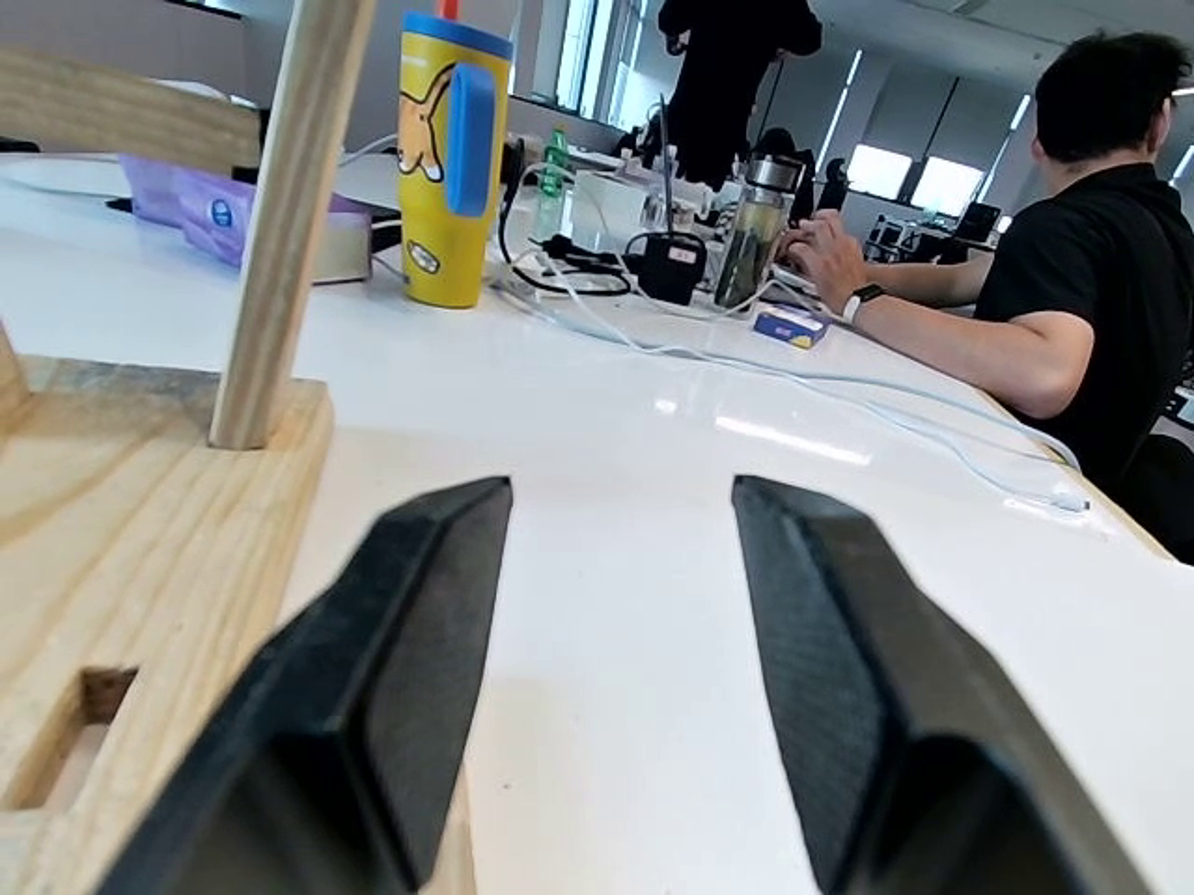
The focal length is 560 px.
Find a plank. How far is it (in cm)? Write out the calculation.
Pixel: (56, 101)
Opposite edges: (121, 152), (134, 76)
Size in pixels = sqrt((134 - 121)^2 + (152 - 76)^2) = 77 px
Actual size: about 2.4 cm
Distance from the camera = focal length * actual size / size in pixels = 560 * 2.4 / 77 = 17.5 cm
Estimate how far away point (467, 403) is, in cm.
36.4
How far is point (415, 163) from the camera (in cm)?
45.0
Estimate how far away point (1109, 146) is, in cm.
81.6
